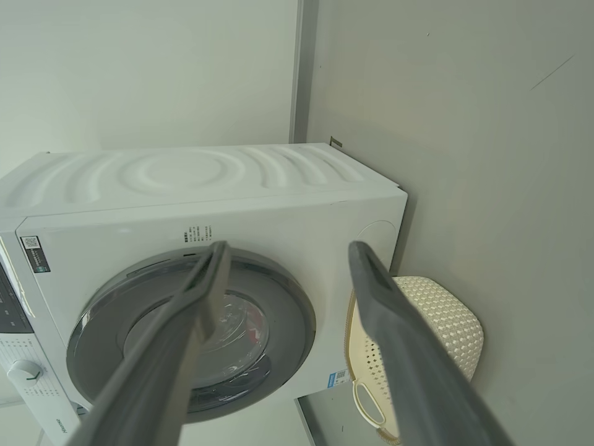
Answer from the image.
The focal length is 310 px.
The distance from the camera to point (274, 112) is 1.050 m.
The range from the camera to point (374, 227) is 0.628 m.
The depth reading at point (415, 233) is 0.660 m.
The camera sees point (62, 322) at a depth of 0.496 m.
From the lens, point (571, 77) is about 0.394 m away.
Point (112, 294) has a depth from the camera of 0.461 m.
